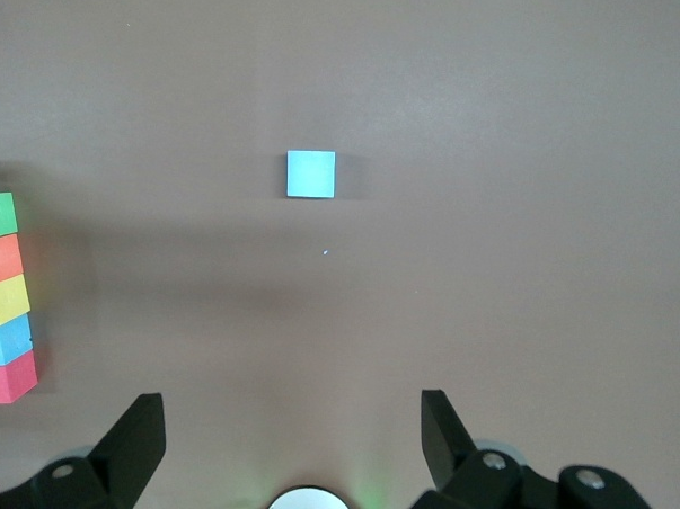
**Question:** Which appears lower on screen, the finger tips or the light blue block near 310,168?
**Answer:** the finger tips

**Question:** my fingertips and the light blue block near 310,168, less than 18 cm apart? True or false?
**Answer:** false

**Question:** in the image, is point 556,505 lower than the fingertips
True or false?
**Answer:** true

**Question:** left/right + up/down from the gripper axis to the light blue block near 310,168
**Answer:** 0.1 cm right and 10.5 cm up

